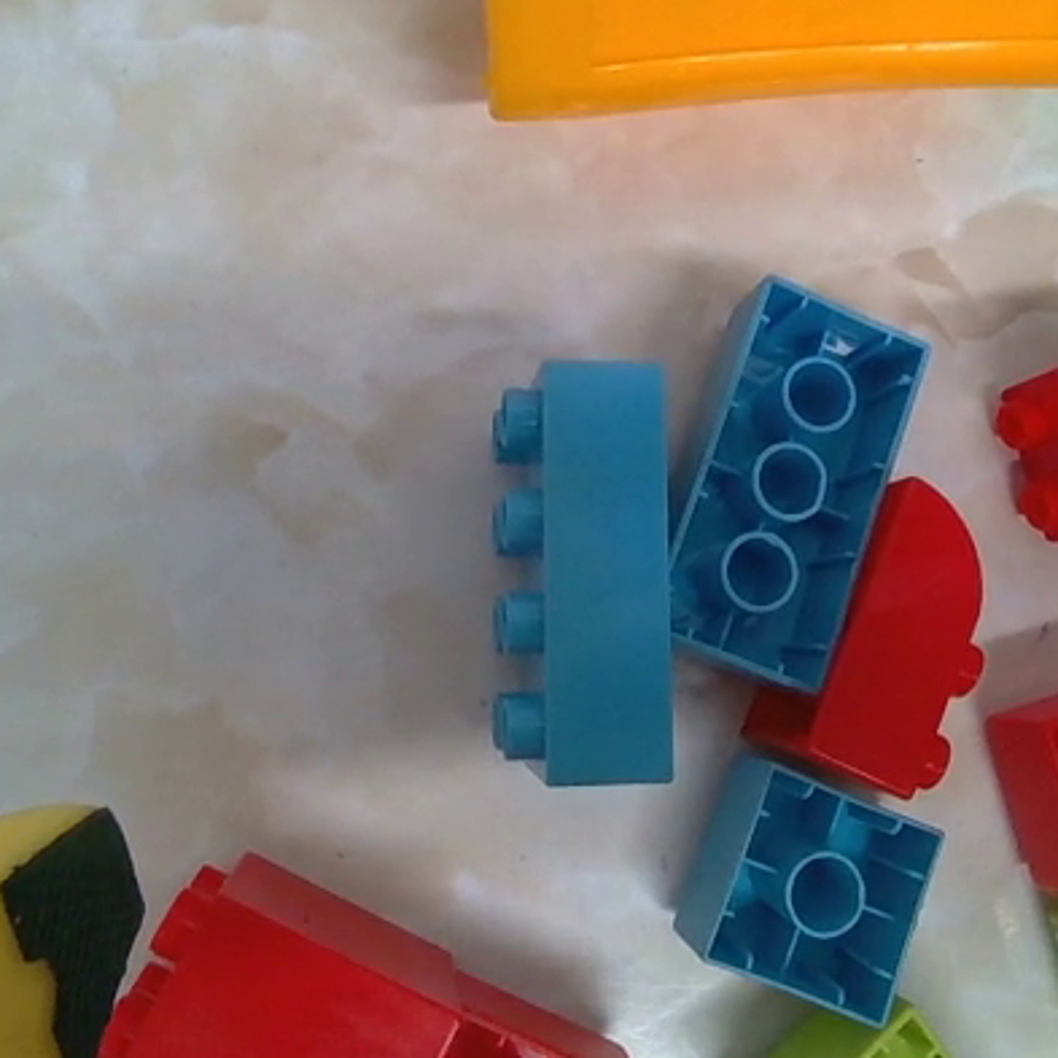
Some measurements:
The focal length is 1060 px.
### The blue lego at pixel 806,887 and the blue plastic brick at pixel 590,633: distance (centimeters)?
roughly 5.8 cm

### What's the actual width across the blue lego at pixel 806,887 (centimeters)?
roughly 3.6 cm

